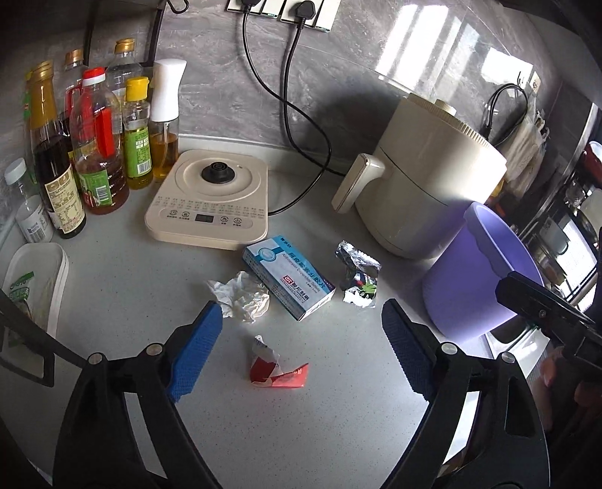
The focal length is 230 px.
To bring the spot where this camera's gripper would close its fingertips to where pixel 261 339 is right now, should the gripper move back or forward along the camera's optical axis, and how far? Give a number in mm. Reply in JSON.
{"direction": "forward", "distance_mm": 95}

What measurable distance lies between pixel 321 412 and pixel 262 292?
0.148m

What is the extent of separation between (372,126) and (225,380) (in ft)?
1.655

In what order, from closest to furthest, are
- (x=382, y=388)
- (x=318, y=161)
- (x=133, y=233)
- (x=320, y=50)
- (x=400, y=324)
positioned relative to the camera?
(x=400, y=324), (x=382, y=388), (x=133, y=233), (x=320, y=50), (x=318, y=161)

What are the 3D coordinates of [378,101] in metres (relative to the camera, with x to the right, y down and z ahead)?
(0.158, -0.283, 0.389)

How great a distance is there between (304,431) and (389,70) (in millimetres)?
571

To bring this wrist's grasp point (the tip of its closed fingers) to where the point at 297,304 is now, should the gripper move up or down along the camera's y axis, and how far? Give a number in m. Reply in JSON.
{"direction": "down", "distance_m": 0.032}

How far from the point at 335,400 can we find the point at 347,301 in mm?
120

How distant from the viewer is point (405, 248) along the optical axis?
0.363 m

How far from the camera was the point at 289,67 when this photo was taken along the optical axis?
32.1 cm

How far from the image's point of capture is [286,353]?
227mm

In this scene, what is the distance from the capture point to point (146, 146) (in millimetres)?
281

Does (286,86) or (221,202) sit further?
(286,86)

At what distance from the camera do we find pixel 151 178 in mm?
331

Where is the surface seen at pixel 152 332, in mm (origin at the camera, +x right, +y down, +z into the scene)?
(-154, 95, 192)

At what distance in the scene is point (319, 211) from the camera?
412 millimetres

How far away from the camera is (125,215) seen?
274 mm

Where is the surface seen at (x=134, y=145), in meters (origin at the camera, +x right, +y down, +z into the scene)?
(-0.251, -0.144, 0.261)

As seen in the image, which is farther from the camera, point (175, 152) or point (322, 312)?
point (175, 152)

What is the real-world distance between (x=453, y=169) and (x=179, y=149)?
18.49 inches

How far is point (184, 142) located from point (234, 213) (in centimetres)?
21.5

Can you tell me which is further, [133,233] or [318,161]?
[318,161]

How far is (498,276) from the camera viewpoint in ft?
0.633

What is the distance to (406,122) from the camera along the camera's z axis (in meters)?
0.304

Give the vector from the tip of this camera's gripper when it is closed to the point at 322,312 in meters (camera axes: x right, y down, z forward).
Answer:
(0.028, 0.052, 0.145)

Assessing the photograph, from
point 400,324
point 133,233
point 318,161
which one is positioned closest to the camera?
point 400,324

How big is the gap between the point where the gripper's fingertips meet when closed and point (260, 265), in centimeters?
13.6
